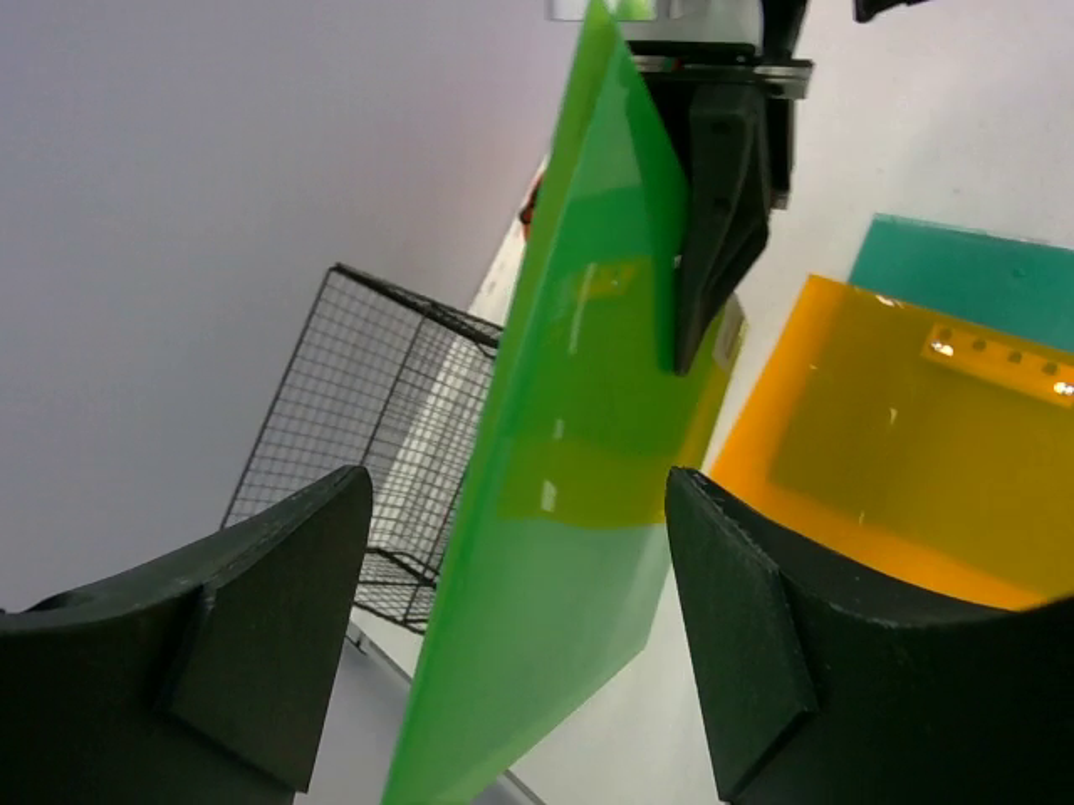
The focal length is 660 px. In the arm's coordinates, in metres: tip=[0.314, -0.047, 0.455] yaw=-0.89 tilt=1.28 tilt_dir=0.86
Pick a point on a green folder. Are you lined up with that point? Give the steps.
Green folder: at (557, 562)
Spot straight below the gripper: (835, 598)
Gap right in the picture ≈ -0.043 m
Gap up in the picture ≈ -0.005 m (measured in the arm's xy plane; from this camera angle, the point appears above the landing spot)
Picture right, in the arm's axes = (cos(yaw), sin(yaw)) = (cos(-0.89), sin(-0.89)) = (0.629, -0.777)
Picture up, in the arm's axes = (-sin(yaw), cos(yaw)) = (0.777, 0.629)
Move = gap right × picture right + gap up × picture up = -0.043 × (0.629, -0.777) + (-0.005) × (0.777, 0.629) = (-0.031, 0.030) m
Goal = tip + move = (0.314, -0.047) + (-0.031, 0.030) = (0.283, -0.017) m
Length of the move = √((-0.031)² + 0.030²) = 0.043 m
Lined up (within 0.02 m)? 0.043 ≥ 0.02, so no
